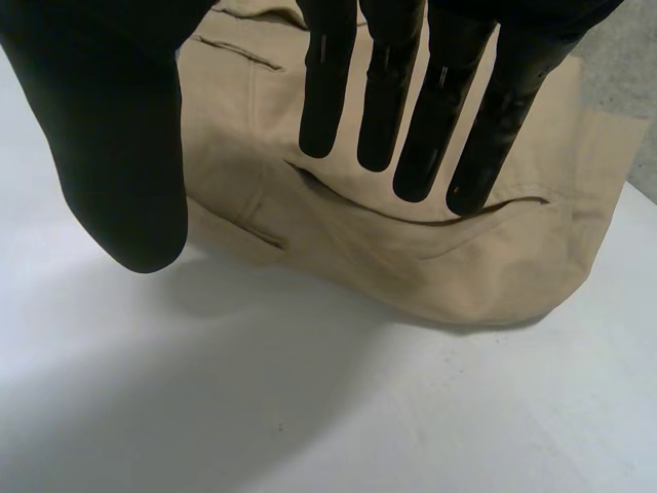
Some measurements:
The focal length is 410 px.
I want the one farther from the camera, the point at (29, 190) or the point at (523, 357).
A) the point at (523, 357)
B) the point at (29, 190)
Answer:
A
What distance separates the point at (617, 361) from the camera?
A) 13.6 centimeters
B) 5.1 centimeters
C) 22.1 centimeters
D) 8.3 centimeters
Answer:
C
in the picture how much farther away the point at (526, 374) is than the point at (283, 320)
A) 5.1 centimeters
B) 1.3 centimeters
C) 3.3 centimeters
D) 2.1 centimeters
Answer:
C
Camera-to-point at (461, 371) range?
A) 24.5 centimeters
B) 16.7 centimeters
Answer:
B
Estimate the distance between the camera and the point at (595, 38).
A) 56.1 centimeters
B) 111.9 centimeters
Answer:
A
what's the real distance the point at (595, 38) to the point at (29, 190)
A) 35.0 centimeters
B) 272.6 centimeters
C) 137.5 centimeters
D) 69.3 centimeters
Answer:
D
